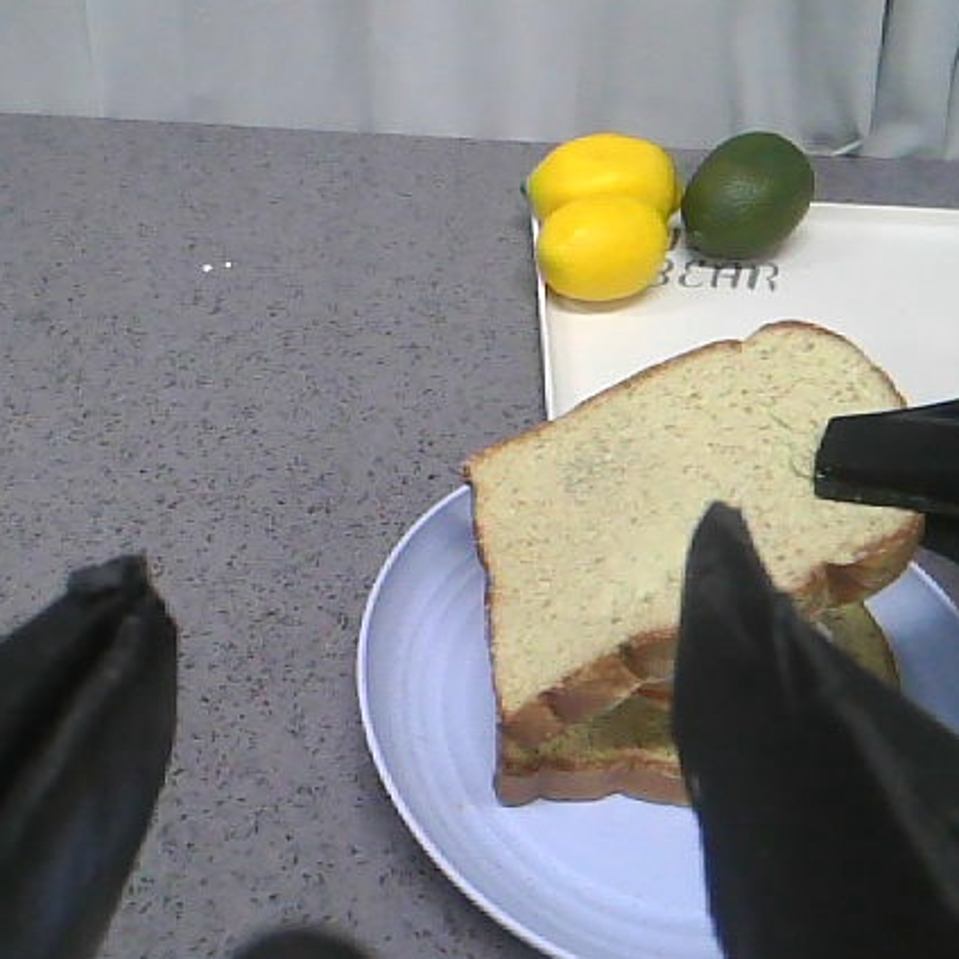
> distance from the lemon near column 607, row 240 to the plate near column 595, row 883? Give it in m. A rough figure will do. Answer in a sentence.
The real-world distance between the lemon near column 607, row 240 and the plate near column 595, row 883 is approximately 0.33 m.
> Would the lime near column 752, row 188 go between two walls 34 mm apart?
no
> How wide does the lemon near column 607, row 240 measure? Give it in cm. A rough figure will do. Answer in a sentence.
Side to side, the width of the lemon near column 607, row 240 is about 7 cm.
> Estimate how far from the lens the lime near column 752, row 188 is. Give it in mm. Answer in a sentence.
The range from the camera to the lime near column 752, row 188 is 615 mm.
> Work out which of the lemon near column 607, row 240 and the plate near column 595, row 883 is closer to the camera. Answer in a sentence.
Of the lemon near column 607, row 240 and the plate near column 595, row 883, the shallower in depth is the plate.
